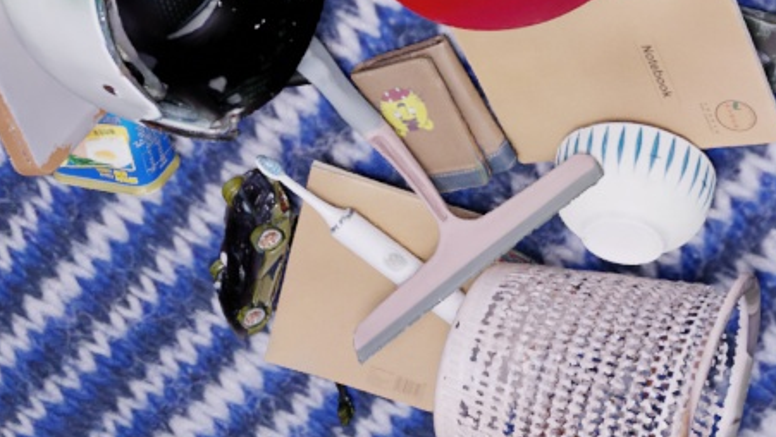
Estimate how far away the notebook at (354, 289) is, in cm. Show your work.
Opposite edges: (395, 186), (348, 387)
True span across the view ≈ 16.5 cm
Span in pixels = √((395 - 348)² + (387 - 186)²) = 206 px
Focal length ≈ 1580 px
Depth = focal length × true span / span in pixels = 1580 × 16.5 / 206 = 126.6 cm
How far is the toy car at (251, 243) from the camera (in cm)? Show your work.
Opposite edges: (262, 173), (243, 337)
True span across the view ≈ 13.4 cm
Span in pixels = √((262 - 243)² + (337 - 173)²) = 165 px
Depth = focal length × true span / span in pixels = 1580 × 13.4 / 165 = 128.3 cm
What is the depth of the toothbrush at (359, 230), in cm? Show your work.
Opposite edges: (258, 157), (458, 311)
True span across the view ≈ 19.4 cm
Span in pixels = √((458 - 258)² + (311 - 157)²) = 252 px
Depth = focal length × true span / span in pixels = 1580 × 19.4 / 252 = 121.6 cm
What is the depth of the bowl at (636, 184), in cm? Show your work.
Opposite edges: (560, 211), (708, 211)
True span across the view ≈ 10.7 cm
Span in pixels = 708 - 560 = 148 px
Depth = focal length × true span / span in pixels = 1580 × 10.7 / 148 = 114.2 cm
